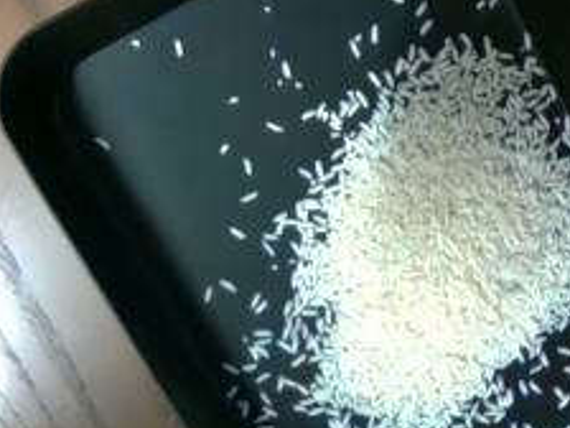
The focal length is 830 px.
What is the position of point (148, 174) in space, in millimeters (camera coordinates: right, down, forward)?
(-49, -14, 300)

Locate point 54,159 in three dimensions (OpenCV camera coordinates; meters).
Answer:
(-0.081, -0.019, 0.294)

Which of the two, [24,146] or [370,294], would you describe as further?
[370,294]

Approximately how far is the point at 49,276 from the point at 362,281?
11.5 centimetres

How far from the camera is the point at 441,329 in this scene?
314 mm

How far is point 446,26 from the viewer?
0.988ft

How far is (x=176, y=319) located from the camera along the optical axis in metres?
0.307

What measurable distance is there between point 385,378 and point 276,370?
4.2 centimetres

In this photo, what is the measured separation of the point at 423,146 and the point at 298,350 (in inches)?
3.50

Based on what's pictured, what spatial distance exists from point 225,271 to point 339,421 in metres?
0.073

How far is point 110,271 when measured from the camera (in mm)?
299

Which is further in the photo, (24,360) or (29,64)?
(24,360)

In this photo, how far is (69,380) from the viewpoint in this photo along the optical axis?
1.016ft

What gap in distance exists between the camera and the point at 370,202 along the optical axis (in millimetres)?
306

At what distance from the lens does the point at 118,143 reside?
298 mm

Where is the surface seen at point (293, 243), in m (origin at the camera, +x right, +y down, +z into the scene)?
(0.003, 0.011, 0.306)

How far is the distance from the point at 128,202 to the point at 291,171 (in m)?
0.060

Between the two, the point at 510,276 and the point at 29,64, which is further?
the point at 510,276

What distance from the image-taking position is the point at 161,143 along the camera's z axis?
0.980 feet

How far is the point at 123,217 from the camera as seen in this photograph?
30.2cm

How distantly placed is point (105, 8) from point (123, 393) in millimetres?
140
